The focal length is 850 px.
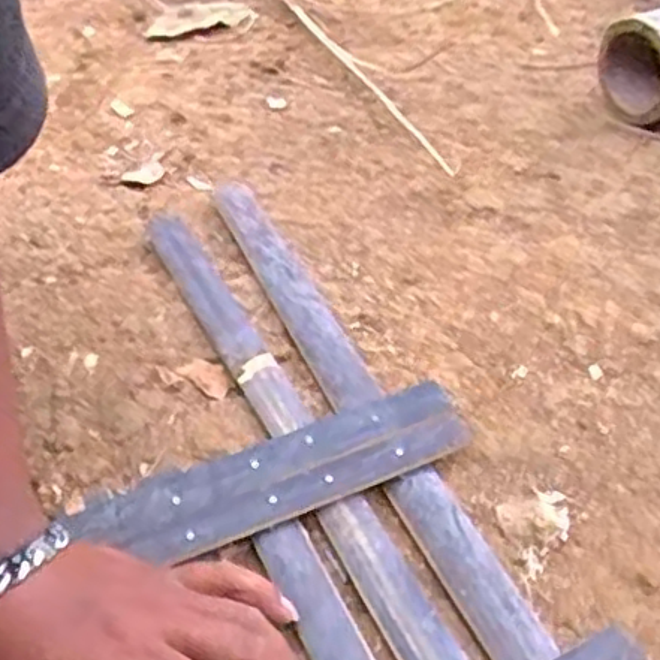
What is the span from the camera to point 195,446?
1.668 feet

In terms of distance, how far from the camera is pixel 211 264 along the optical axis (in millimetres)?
629

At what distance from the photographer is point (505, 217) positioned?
0.676 metres

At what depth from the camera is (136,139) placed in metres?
0.785

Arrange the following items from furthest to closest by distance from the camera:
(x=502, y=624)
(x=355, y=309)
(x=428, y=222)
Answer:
(x=428, y=222), (x=355, y=309), (x=502, y=624)

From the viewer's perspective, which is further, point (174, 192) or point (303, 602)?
point (174, 192)

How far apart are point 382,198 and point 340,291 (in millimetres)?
130

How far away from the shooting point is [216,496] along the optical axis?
0.466 metres

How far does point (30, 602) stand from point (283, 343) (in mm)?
252

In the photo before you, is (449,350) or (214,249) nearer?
(449,350)

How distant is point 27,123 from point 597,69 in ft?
2.146

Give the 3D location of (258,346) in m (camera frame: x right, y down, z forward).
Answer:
(-0.046, 0.011, 0.563)

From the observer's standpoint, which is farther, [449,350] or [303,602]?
[449,350]

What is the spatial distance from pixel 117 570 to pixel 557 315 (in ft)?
1.129

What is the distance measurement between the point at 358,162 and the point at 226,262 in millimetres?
174

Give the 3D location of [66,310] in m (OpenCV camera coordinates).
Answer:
(-0.181, -0.013, 0.607)

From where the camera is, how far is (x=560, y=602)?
433 millimetres

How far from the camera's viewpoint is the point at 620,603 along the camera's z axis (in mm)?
431

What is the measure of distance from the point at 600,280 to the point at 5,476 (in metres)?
0.428

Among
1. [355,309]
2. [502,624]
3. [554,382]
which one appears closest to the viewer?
[502,624]

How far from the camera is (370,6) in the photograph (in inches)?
38.43

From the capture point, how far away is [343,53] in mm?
871

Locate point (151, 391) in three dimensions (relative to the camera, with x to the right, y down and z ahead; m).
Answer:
(-0.111, 0.039, 0.547)
